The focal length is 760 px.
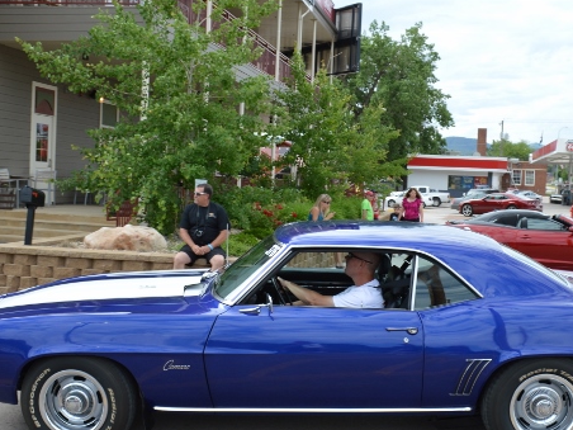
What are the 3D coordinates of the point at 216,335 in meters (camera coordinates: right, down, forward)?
(-0.42, 0.71, 4.56)

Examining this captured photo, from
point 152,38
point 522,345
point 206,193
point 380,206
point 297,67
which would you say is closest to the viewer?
point 522,345

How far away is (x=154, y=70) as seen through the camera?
11.8 metres

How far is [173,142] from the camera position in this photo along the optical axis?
38.2 feet

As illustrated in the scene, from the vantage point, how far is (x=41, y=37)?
15.8 m

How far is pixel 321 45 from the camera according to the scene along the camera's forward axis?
37.6 m

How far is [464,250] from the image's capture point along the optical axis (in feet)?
15.9

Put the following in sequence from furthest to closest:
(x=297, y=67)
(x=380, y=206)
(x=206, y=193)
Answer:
(x=380, y=206) → (x=297, y=67) → (x=206, y=193)

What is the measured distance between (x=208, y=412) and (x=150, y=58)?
25.7ft

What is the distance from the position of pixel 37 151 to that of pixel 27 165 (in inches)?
22.9

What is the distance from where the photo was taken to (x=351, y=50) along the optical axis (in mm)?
35140

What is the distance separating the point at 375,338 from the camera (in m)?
4.54

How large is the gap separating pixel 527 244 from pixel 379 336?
33.9 feet

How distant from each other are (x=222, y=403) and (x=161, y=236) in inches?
272

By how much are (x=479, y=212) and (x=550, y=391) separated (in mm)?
37103

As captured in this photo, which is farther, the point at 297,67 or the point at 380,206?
the point at 380,206

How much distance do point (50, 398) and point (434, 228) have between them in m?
2.74

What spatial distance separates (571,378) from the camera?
4.55 meters

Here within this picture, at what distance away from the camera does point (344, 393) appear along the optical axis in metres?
4.57

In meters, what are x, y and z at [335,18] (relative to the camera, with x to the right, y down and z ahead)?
(2.25, -9.02, 35.05)

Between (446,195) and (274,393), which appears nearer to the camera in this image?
(274,393)

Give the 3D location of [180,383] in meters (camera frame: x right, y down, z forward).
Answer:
(-0.63, 1.00, 4.58)
